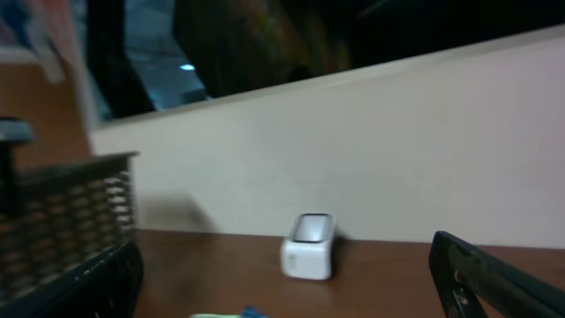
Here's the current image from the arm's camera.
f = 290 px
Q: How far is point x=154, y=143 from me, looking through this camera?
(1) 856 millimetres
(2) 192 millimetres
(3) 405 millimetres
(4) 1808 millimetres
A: (1) 856 millimetres
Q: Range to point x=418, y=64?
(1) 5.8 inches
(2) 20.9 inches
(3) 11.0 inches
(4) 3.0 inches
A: (2) 20.9 inches
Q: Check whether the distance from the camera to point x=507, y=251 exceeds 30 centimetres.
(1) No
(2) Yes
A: (2) Yes
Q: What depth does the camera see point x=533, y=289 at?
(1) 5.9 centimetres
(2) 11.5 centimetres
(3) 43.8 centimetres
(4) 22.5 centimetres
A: (1) 5.9 centimetres
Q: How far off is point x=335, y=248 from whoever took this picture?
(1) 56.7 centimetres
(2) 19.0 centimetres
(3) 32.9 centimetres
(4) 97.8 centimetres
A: (1) 56.7 centimetres
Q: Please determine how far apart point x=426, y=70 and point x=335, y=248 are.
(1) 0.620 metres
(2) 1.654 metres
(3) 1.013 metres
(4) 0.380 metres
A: (4) 0.380 metres
